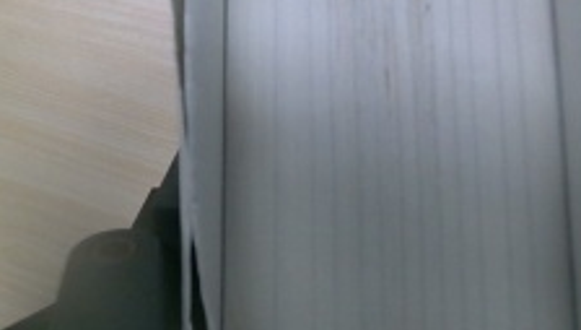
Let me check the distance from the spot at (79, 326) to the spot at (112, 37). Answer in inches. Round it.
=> 10
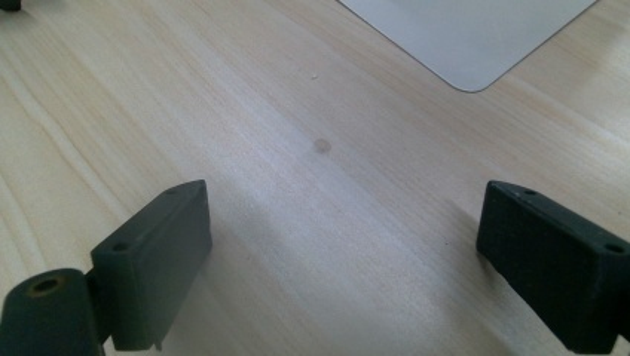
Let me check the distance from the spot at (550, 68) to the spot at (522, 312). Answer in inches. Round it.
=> 4
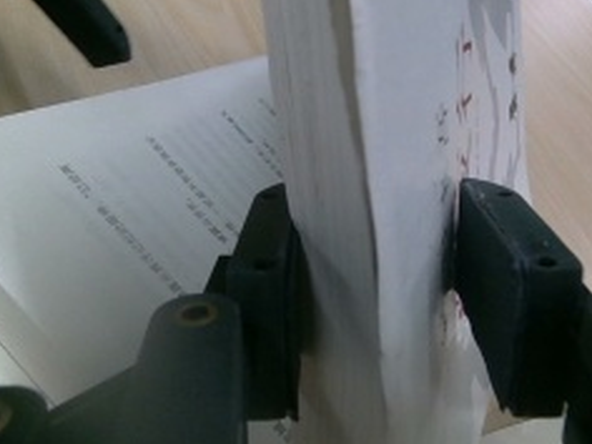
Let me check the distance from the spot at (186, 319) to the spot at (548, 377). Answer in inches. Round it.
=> 2
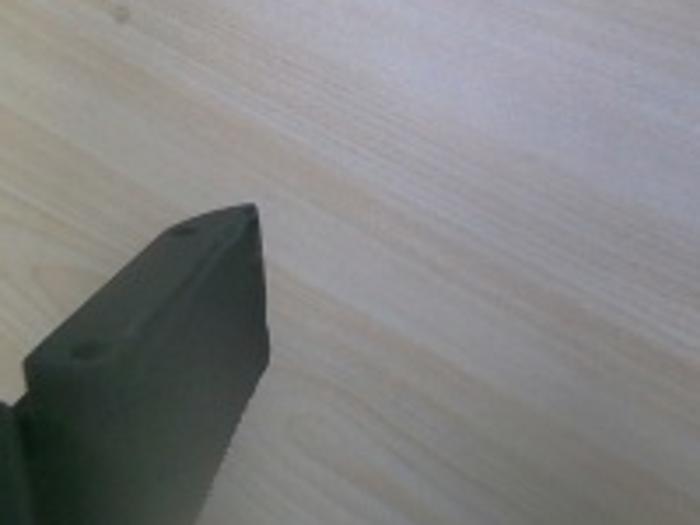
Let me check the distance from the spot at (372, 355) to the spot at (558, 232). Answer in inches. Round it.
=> 2
